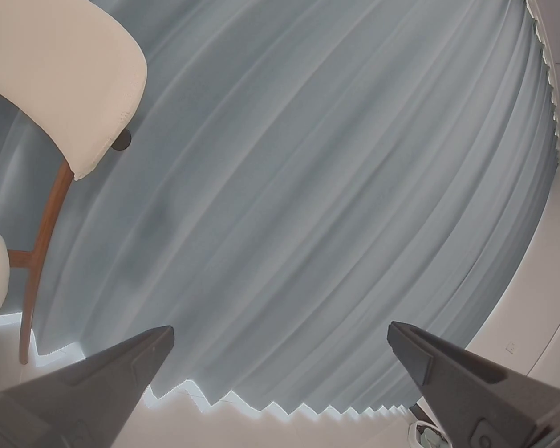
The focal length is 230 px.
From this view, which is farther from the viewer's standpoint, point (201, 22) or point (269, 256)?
point (269, 256)

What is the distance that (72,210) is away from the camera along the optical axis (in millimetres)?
387

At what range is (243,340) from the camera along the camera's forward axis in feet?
2.306

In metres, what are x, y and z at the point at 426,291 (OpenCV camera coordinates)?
(0.620, 0.288, 0.864)

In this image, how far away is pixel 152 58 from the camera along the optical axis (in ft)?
1.147

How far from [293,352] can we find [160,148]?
0.731 meters

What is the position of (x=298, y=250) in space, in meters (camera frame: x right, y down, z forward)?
(0.051, 0.071, 0.630)

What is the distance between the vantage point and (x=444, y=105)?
0.595 meters

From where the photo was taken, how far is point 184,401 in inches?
26.62

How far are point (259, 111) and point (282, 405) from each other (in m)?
1.081

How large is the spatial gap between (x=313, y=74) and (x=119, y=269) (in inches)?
25.40

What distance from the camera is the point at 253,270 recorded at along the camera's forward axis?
1.945ft

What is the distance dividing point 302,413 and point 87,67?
139.2 cm

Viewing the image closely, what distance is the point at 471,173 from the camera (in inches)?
28.69

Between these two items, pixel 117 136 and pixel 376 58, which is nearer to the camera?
pixel 117 136

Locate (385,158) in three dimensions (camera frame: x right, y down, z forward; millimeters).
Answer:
(307, -189, 622)

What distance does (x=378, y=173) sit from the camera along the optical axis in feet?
2.055

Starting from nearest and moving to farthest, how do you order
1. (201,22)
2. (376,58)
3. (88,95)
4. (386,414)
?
(88,95) → (201,22) → (376,58) → (386,414)

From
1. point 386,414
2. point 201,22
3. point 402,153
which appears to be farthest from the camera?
point 386,414

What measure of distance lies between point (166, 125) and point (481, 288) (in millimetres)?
1723

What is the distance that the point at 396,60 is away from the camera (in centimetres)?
48.5

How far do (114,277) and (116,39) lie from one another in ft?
1.669

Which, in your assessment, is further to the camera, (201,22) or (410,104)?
(410,104)
